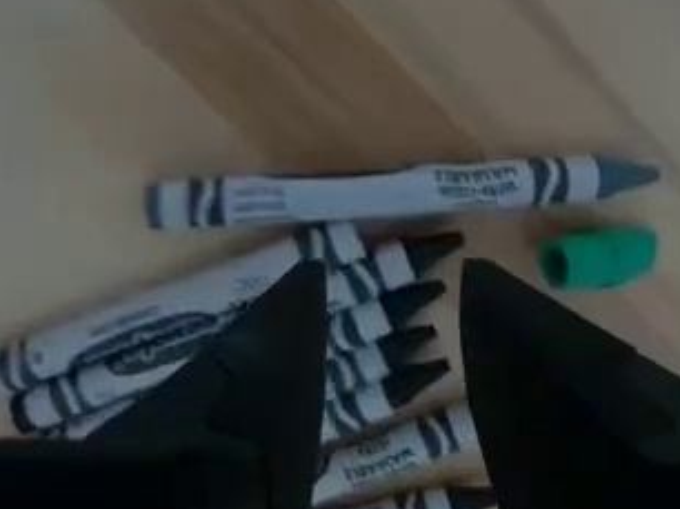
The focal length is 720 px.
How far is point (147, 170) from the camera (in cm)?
13.0
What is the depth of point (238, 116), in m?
0.13
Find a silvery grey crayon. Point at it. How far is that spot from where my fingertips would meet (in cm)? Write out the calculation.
Where the fingertips would meet: at (396, 285), depth ≈ 10.9 cm
Silvery grey crayon: at (192, 203), depth ≈ 13.0 cm
Ahead = object depth - fingertip depth = 13.0 - 10.9 = 2.1 cm
Right of the fingertips ≈ -3.5 cm
Down from the fingertips ≈ -1.1 cm
Straight-line distance = sqrt(ahead^2 + right^2 + down^2) = sqrt(2.1^2 + (-3.5)^2 + (-1.1)^2) = 4.2 cm
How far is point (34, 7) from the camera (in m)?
0.12
